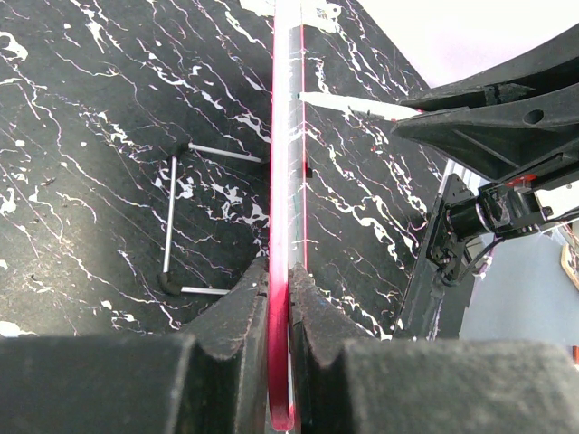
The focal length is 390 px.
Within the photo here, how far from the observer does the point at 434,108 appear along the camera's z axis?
25.0cm

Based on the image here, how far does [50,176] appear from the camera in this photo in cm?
32.5

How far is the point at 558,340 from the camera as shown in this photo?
0.768 metres

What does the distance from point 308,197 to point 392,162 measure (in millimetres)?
194

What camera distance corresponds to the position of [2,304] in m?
0.282

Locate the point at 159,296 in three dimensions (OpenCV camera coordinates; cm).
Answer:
(-11.7, 7.1, 34.9)

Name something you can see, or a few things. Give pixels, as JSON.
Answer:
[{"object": "bent wire stand", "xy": [171, 217]}]

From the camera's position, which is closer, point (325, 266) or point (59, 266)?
point (59, 266)

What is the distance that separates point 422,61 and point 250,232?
542mm

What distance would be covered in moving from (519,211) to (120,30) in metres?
0.544

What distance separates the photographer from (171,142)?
0.400m

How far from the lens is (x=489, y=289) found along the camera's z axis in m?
0.670

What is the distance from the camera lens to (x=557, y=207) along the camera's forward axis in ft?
1.677

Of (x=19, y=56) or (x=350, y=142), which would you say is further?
(x=350, y=142)

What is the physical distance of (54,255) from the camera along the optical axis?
0.310 metres

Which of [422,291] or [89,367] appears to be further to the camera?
[422,291]

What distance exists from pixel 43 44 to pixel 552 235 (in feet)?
3.306

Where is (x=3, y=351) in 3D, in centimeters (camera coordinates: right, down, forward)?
(-2.4, 1.1, 3.1)
